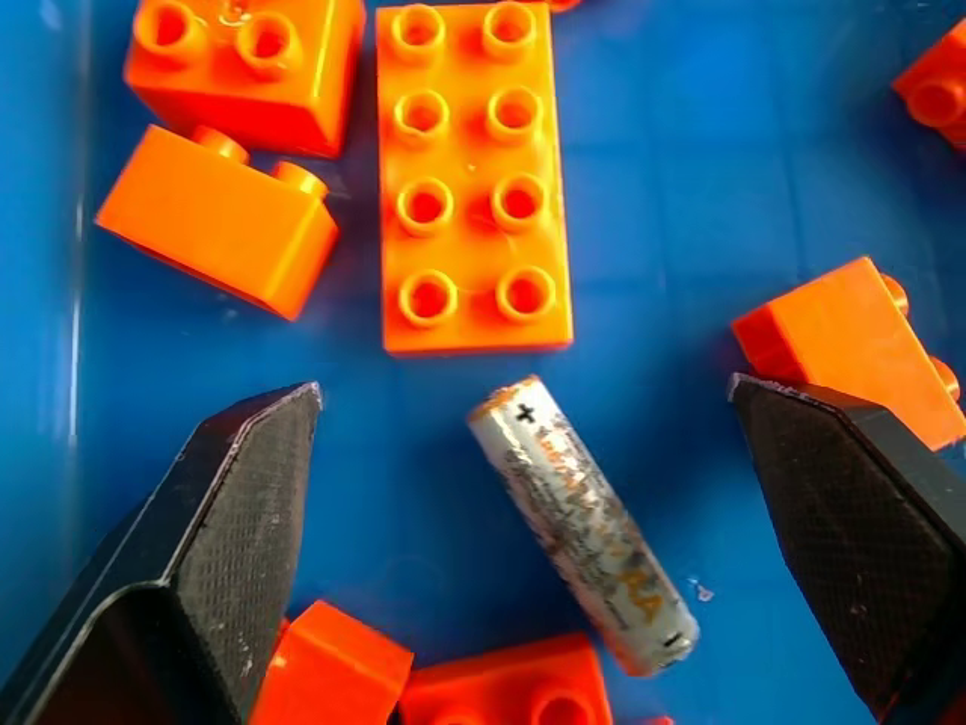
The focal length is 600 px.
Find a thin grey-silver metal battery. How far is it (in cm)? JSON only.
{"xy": [581, 524], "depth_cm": 9.0}
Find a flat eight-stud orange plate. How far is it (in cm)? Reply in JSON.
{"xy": [471, 169], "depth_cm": 9.3}
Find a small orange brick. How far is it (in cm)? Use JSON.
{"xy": [506, 683], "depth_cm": 9.2}
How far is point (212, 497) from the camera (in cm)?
6.3
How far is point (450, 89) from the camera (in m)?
0.095
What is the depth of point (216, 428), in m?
0.073
